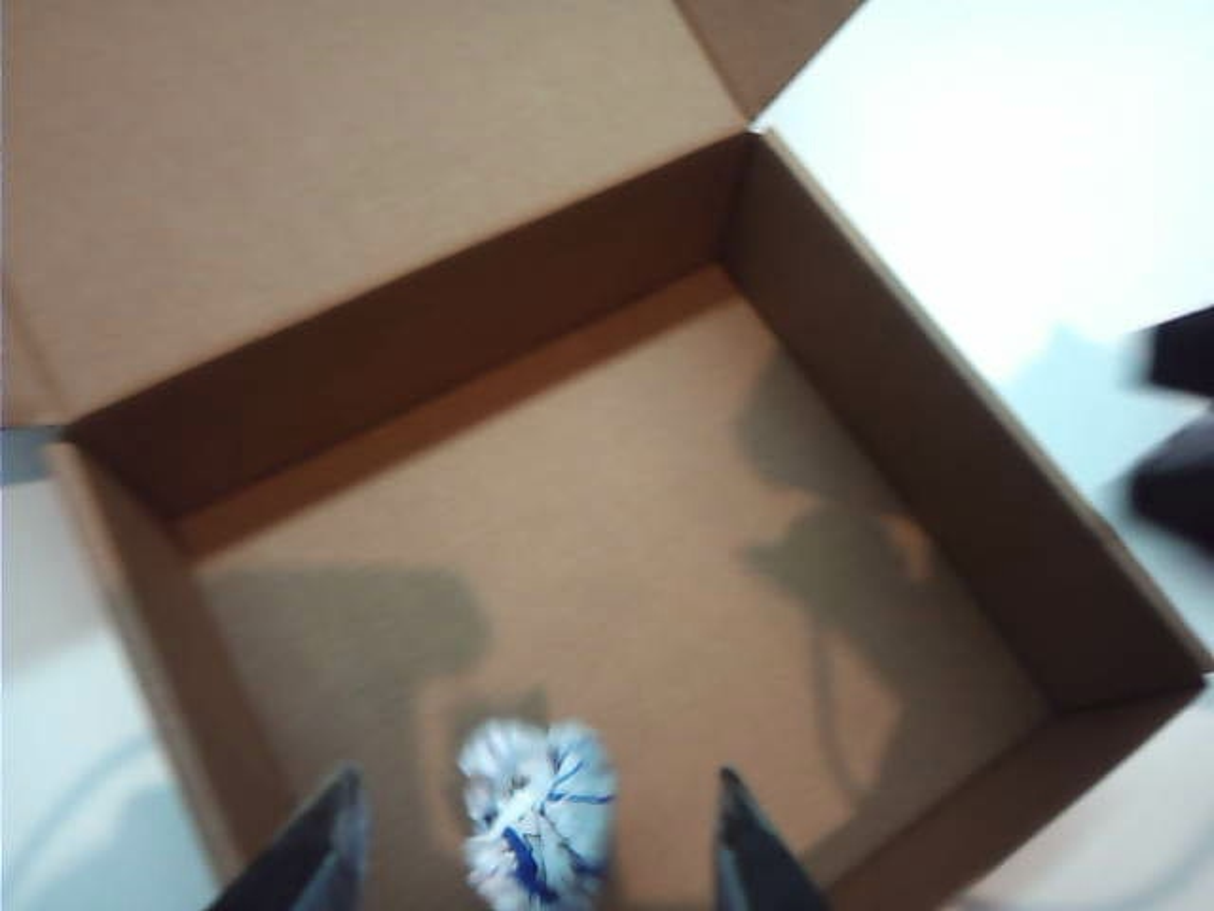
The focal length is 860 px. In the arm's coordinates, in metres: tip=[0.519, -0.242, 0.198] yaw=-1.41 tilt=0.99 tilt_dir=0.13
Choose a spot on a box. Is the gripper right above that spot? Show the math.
Box: pixel (403, 298)
Going straight down, the gripper lands at: (551, 864)
Gap right in the picture ≈ -0.048 m
Gap up in the picture ≈ 0.134 m
Picture right, in the arm's axes = (cos(yaw), sin(yaw)) = (cos(-1.41), sin(-1.41)) = (0.160, -0.987)
Picture up, in the arm's axes = (-sin(yaw), cos(yaw)) = (0.987, 0.160)
Move = gap right × picture right + gap up × picture up = -0.048 × (0.160, -0.987) + 0.134 × (0.987, 0.160) = (0.125, 0.069) m
New position = tip + move = (0.519, -0.242) + (0.125, 0.069) = (0.644, -0.173) m
Length of the move = √(0.125² + 0.069²) = 0.143 m
Lined up (within 0.02 m)? 0.143 ≥ 0.02, so no
